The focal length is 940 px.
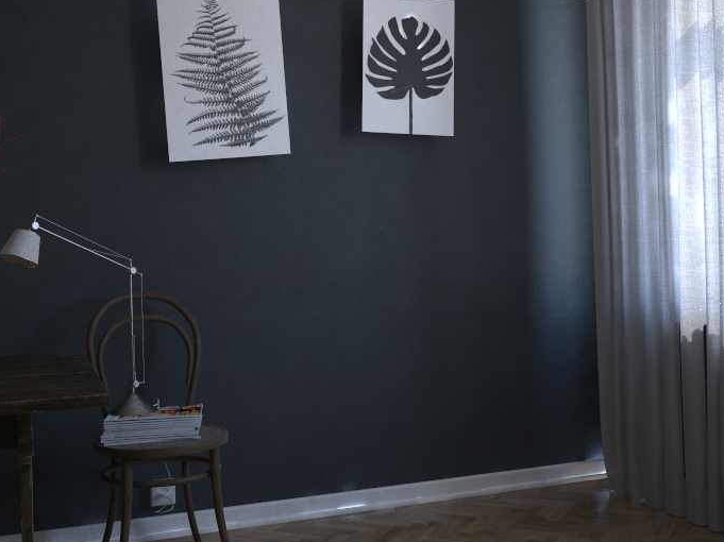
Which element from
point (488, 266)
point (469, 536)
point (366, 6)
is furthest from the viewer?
point (488, 266)

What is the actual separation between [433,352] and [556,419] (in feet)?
2.22

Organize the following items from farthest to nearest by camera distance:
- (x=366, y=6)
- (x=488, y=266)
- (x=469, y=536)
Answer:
(x=488, y=266) → (x=366, y=6) → (x=469, y=536)

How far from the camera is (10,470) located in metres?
3.43

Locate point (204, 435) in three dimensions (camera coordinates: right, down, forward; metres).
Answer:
(-0.52, 0.55, 3.20)

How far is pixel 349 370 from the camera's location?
3.85 m

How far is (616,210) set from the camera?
3.92m

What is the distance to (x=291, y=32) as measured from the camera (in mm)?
3751

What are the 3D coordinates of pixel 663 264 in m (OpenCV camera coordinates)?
(1.16, -0.03, 3.58)

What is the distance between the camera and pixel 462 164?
13.2ft

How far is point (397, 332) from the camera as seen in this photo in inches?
154

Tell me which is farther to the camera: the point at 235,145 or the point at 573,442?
the point at 573,442

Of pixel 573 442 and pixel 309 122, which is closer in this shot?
pixel 309 122

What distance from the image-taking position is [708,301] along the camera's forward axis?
336cm

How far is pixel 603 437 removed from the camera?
13.1 ft

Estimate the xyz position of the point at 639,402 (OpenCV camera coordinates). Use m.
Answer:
(1.13, 0.53, 3.82)

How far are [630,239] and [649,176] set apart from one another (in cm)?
28

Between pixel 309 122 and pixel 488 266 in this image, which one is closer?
pixel 309 122

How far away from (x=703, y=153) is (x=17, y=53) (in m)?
2.50

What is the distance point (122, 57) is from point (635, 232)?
212 cm

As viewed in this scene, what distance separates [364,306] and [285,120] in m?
0.82

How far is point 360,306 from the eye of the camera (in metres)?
3.87

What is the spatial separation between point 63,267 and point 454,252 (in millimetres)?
1573
